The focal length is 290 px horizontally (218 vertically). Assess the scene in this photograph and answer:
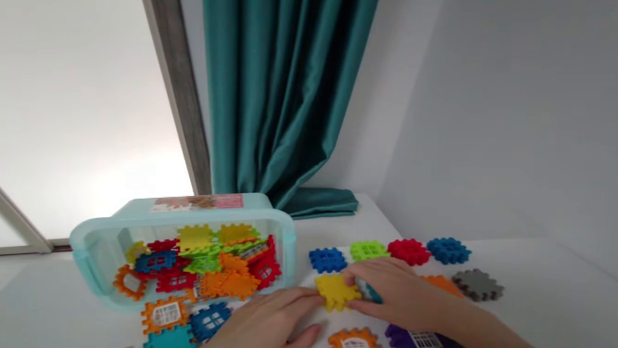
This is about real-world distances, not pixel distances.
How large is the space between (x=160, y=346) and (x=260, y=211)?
23.3 centimetres

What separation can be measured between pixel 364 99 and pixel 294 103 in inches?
13.10

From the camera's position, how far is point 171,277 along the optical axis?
0.380 m

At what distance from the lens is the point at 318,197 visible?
1.078 meters

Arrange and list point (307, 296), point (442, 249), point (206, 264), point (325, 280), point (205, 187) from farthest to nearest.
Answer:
point (205, 187) > point (442, 249) > point (206, 264) > point (325, 280) > point (307, 296)

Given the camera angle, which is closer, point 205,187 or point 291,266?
point 291,266

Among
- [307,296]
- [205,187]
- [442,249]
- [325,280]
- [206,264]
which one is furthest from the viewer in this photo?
[205,187]

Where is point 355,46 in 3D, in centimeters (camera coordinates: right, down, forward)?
(10.1, -37.9, 71.0)

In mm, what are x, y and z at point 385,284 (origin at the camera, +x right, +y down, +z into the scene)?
(85, 165, 314)

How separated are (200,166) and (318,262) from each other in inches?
27.63

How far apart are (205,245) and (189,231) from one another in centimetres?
3.9

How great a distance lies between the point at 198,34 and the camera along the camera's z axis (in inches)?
30.44

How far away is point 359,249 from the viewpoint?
45.9 cm

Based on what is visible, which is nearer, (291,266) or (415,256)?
(291,266)

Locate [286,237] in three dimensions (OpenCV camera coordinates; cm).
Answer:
(-2.7, 10.3, 34.0)

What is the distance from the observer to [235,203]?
1.225 feet

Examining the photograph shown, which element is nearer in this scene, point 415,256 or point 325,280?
point 325,280

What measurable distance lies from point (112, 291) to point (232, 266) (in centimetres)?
15.0

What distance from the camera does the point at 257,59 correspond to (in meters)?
0.691

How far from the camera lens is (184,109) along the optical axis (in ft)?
2.841

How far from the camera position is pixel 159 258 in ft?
1.269

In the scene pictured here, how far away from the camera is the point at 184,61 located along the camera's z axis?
0.797m

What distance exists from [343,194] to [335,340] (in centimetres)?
79.8
